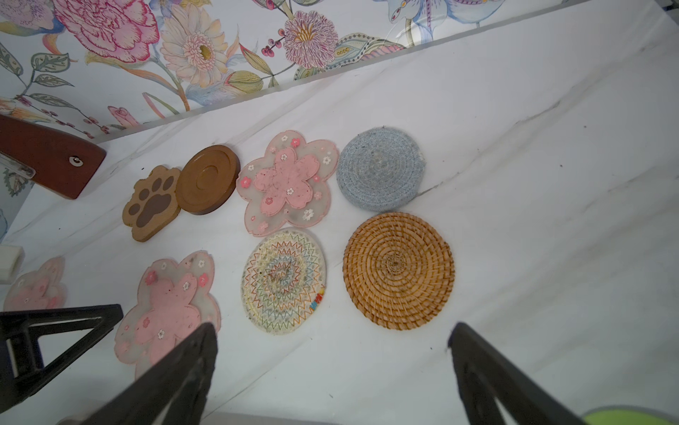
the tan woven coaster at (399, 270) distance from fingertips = 157 mm.
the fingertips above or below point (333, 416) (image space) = Above.
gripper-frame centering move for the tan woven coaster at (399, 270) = Right by 70 mm / down by 75 mm.
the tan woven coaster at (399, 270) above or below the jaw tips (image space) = Above.
